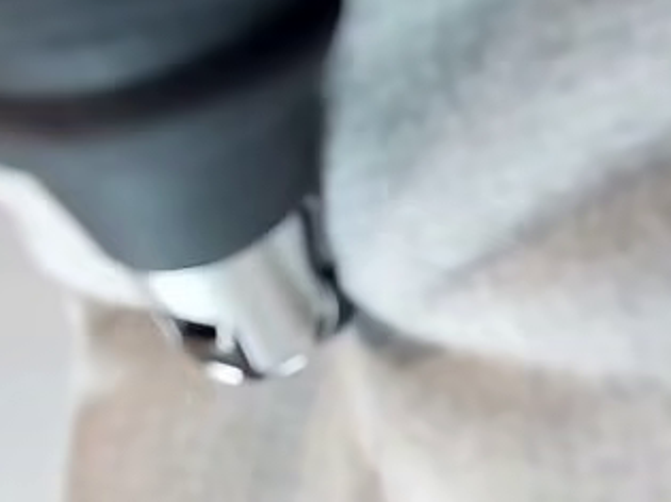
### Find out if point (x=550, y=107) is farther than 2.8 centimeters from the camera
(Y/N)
Y.

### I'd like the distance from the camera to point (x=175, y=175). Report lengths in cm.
Close to 6.3 centimeters.

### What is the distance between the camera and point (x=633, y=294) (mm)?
Its depth is about 68 millimeters.

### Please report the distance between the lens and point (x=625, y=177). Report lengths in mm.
Estimated at 69 millimeters.

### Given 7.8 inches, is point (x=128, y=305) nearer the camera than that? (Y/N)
Y.

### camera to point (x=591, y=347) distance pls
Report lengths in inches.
The depth is 2.8 inches.

